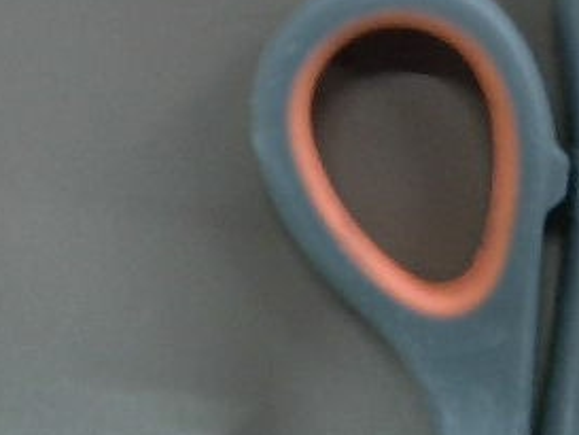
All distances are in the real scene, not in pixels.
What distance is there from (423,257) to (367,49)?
0.106 feet

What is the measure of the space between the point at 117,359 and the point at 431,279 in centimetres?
4.9

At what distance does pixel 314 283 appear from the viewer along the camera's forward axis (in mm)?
150

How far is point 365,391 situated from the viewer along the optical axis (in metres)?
0.15

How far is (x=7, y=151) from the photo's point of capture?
0.15 meters

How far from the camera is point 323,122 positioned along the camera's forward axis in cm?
14.5

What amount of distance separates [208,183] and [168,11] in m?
0.03

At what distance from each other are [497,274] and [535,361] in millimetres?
16

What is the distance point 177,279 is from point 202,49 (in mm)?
34

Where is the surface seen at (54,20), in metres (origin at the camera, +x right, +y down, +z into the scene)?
(-0.033, -0.028, 0.144)

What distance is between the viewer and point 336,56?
0.468ft

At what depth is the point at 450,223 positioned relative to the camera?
14.7 centimetres

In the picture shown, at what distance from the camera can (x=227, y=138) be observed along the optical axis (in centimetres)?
14.6

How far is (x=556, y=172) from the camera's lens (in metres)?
0.14

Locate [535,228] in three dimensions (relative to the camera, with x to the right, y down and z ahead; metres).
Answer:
(0.036, 0.002, 0.141)

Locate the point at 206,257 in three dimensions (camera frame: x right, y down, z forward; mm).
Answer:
(-12, 6, 150)

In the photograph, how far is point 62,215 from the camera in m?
0.15
